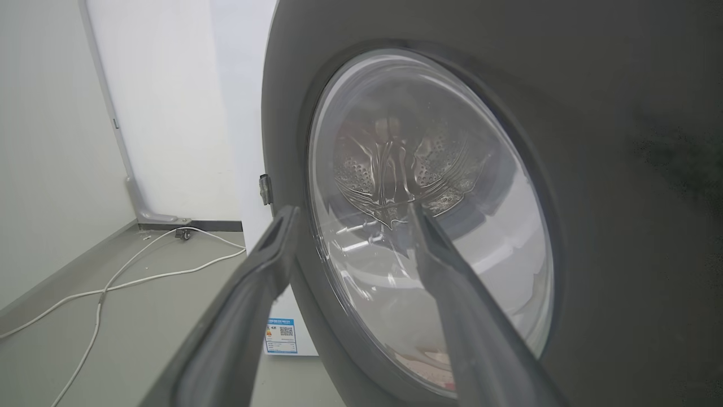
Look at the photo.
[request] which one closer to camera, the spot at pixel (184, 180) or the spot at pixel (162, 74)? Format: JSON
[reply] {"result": "spot at pixel (162, 74)"}
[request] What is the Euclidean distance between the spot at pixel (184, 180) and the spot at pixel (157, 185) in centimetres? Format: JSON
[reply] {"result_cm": 12.3}
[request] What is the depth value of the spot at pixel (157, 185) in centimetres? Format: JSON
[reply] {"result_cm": 111.0}
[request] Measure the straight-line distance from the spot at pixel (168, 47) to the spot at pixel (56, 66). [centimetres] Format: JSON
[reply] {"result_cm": 31.5}
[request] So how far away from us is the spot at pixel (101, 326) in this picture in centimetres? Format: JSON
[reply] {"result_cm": 73.7}
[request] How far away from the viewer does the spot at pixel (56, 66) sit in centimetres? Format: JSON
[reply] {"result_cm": 77.1}
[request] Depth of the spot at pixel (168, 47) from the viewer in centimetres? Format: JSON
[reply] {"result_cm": 89.9}
